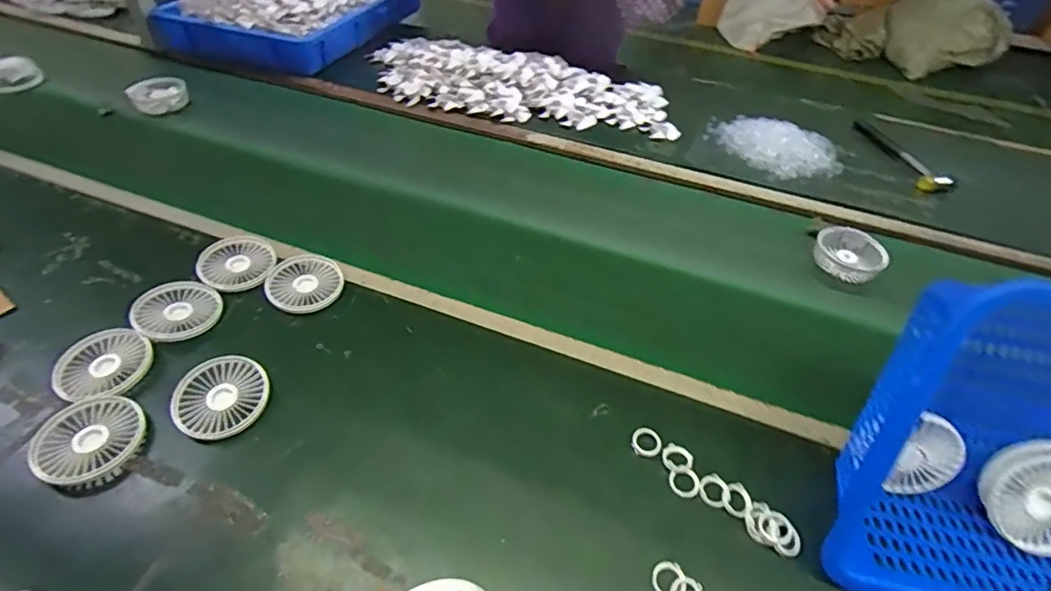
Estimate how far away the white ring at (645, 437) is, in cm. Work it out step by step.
Endpoints: (630, 443), (662, 443)
Physical size ≈ 3.3 cm
Size in pixels = 662 - 630 = 32 px
Focal length ≈ 520 px
Distance = focal length × physical size / size in pixels = 520 × 3.3 / 32 = 53.6 cm
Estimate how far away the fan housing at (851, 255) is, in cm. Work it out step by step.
Endpoints: (812, 257), (889, 257)
Physical size ≈ 11.1 cm
Size in pixels = 889 - 812 = 77 px
Distance = focal length × physical size / size in pixels = 520 × 11.1 / 77 = 75.0 cm
